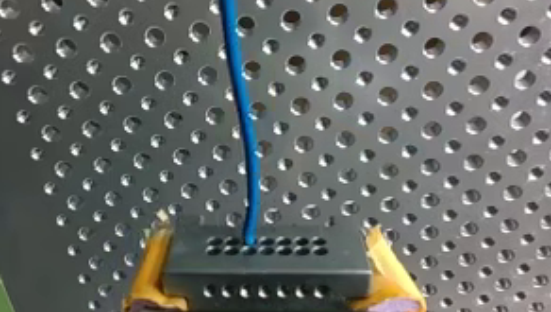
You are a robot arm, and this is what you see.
Q1. Need depth of the spot at x=89, y=152 from the camera. Give it in centimetres.
A1. 27.7 centimeters

Q2. How far is the black connector seen at x=268, y=261 away from the spot at x=516, y=301, in centimetres?
A2. 26.0 centimeters

Q3. which of the black connector seen at x=268, y=261 and the spot at x=480, y=131 does the camera see from farther away
A3. The spot at x=480, y=131

Q4. Determine whether the spot at x=48, y=21 is positioned farther from the camera than the spot at x=516, y=301. Yes or no?
A4. No

Q5. Give the depth of the spot at x=74, y=63 relative to the camera. Give it in centimetres.
A5. 25.5 centimeters

Q6. Estimate depth: the spot at x=74, y=157. Give it in centimetres.
A6. 27.8 centimeters

